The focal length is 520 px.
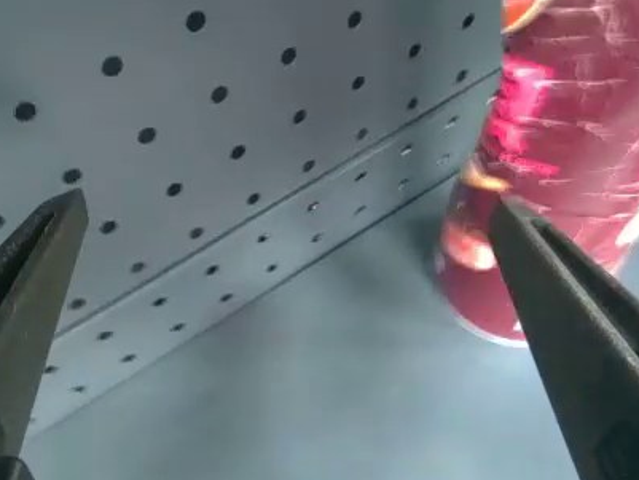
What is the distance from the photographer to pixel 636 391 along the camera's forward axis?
0.085m

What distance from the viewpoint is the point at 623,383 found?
3.47 inches

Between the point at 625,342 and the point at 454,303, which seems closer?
the point at 625,342

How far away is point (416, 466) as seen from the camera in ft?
0.671

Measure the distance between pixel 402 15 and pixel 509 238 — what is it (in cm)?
9.3

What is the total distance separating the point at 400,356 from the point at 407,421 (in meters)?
0.028

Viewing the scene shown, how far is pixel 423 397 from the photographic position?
0.720 feet

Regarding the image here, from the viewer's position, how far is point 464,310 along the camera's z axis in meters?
0.235

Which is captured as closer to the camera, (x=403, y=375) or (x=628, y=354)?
(x=628, y=354)

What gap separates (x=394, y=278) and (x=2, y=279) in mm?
184

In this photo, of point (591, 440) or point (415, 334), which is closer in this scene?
point (591, 440)

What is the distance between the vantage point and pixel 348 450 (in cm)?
20.7

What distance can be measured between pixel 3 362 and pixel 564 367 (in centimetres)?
10.0

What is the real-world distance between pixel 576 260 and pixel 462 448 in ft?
0.408

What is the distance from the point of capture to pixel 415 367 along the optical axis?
22.7 cm

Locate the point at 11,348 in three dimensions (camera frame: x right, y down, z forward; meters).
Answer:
(-0.052, 0.019, 0.082)

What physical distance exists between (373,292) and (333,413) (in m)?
0.058

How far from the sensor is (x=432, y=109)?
0.227 metres

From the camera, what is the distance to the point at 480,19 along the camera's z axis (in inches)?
8.10

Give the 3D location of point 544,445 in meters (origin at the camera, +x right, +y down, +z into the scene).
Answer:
(0.084, 0.078, 0.208)

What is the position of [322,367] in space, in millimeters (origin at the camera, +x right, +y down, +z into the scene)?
(1, 55, 226)
